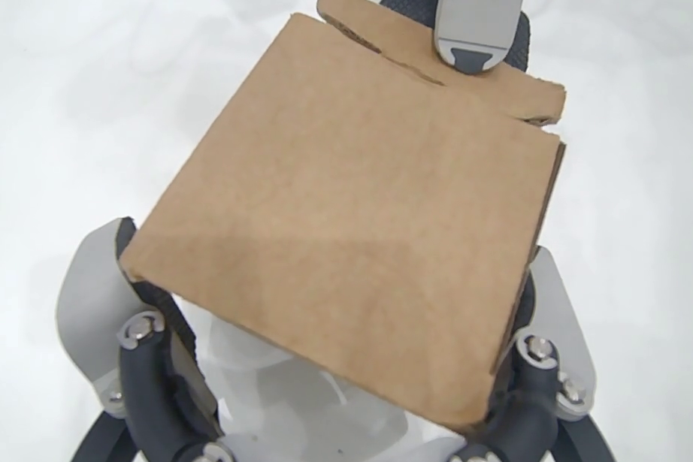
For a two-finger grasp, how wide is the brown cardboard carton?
8.5cm
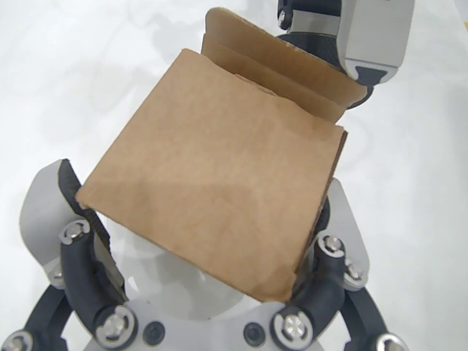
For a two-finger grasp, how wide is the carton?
8.3cm
